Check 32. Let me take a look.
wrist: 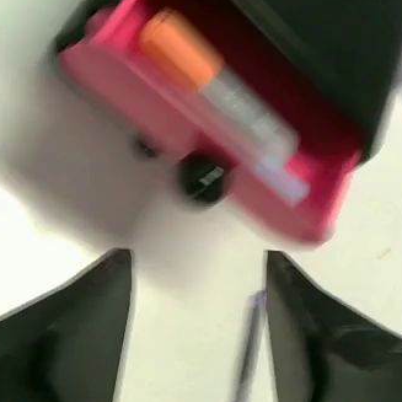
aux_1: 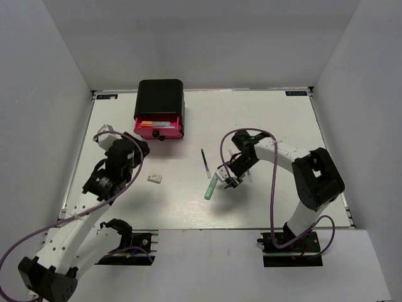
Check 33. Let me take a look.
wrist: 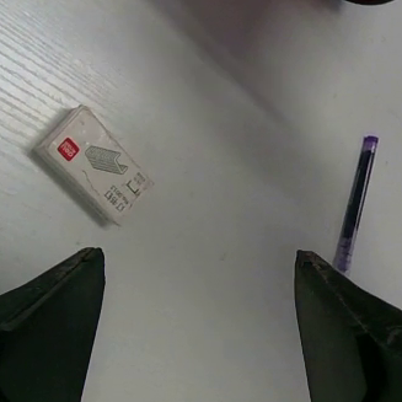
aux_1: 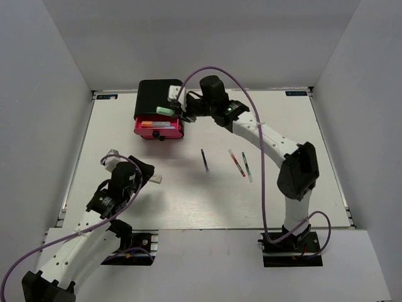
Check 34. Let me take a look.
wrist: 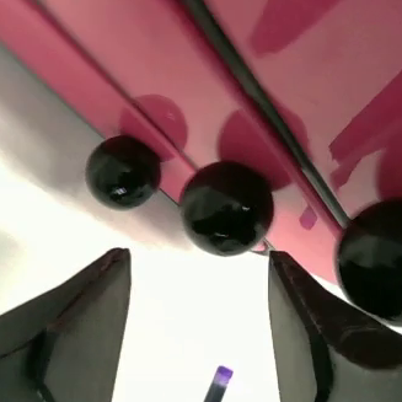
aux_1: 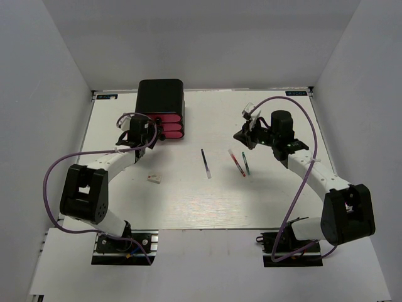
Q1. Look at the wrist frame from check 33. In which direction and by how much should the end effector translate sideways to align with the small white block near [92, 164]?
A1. 5.4 cm to the left, more or less.

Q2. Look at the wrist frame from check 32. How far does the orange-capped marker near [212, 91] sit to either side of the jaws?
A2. 0.3 cm to the right, approximately.

